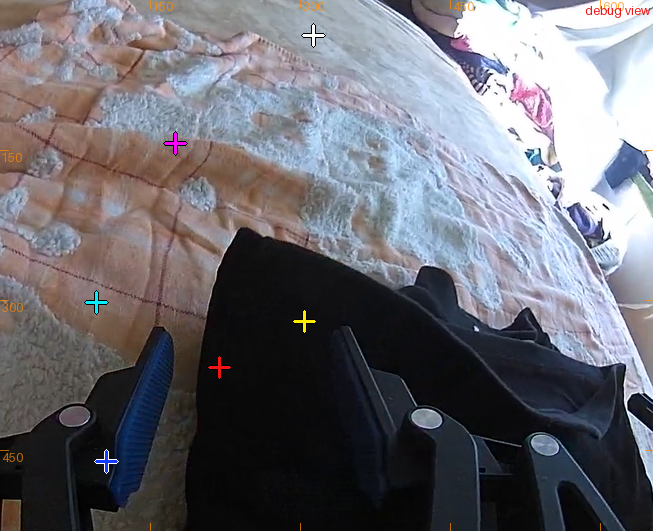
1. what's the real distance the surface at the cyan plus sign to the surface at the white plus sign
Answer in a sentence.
The distance is about 59.5 centimeters.
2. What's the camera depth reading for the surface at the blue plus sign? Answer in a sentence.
It's about 6.1 centimeters away.
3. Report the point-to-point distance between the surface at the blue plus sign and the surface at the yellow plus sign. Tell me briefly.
8.6 centimeters
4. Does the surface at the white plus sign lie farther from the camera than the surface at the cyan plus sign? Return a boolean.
True
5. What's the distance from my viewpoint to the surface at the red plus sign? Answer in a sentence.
The camera is 13.3 centimeters from the surface at the red plus sign.
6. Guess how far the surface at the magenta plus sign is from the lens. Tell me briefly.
Looks like 20.2 centimeters.
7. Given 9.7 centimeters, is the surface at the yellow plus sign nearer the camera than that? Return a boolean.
False
